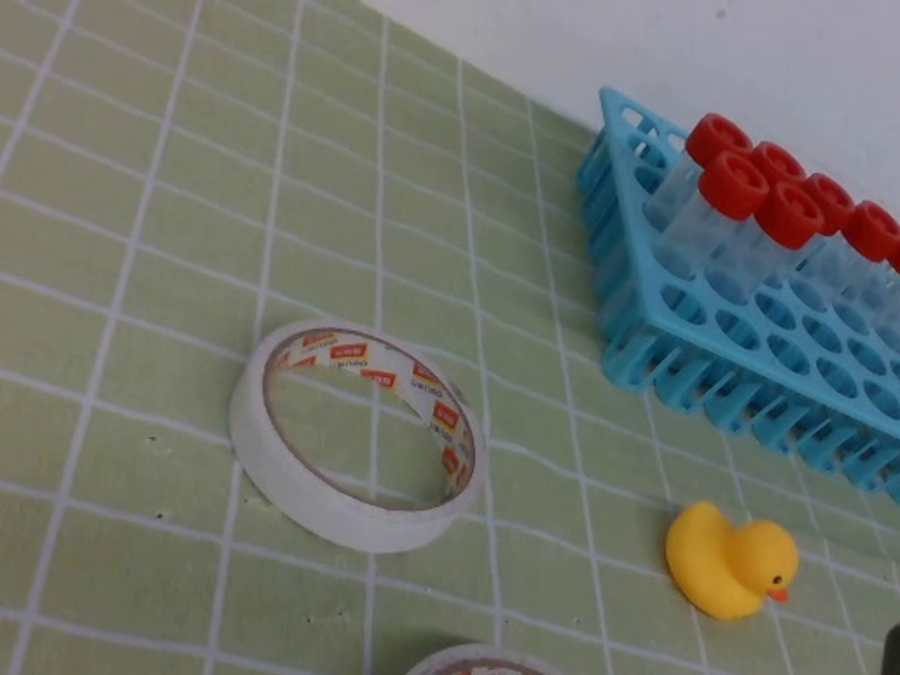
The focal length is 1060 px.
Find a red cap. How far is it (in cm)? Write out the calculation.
Pixel: (731, 184)
Opposite edges: (710, 163), (756, 208)
Span in pixels = √((756 - 710)² + (208 - 163)²) = 64 px
Physical span ≈ 3.1 cm
Distance from the camera = focal length × physical span / span in pixels = 1060 × 3.1 / 64 = 51.3 cm
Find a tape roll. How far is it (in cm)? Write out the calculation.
Pixel: (336, 514)
Opposite edges: (247, 364), (464, 509)
Span in pixels = √((464 - 247)² + (509 - 364)²) = 261 px
Physical span ≈ 9.4 cm
Distance from the camera = focal length × physical span / span in pixels = 1060 × 9.4 / 261 = 38.2 cm
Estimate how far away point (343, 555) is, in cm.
37.5
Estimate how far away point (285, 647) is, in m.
0.338
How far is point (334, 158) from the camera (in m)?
0.541
